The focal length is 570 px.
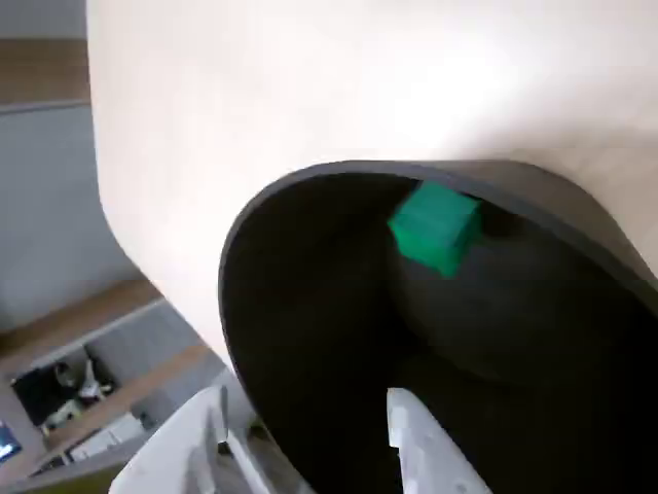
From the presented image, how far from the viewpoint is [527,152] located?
0.16 meters

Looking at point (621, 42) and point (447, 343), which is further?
point (447, 343)

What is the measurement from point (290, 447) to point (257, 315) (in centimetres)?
5.2

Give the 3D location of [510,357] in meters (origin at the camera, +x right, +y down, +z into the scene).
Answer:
(0.056, 0.046, 0.218)

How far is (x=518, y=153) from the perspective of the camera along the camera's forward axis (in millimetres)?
167

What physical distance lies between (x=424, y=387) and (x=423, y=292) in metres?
0.04

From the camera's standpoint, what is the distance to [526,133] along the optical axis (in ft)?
0.53

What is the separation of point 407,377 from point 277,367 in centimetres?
6.1

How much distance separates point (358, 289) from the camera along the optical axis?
0.748ft

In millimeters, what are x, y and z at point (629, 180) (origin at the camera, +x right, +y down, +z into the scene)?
(75, -18, 147)

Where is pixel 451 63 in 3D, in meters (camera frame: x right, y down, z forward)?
(0.026, -0.057, 0.168)

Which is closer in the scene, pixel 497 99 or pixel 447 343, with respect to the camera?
pixel 497 99

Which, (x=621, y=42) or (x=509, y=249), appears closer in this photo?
(x=621, y=42)

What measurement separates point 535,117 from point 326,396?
0.13 m

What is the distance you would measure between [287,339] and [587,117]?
12.9 centimetres

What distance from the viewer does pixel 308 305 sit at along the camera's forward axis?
210 millimetres

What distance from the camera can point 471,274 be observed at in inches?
8.36

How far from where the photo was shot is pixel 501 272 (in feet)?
0.67

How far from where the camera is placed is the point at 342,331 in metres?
0.23

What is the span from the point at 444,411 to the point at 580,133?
0.12m

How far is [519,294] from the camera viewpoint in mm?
202
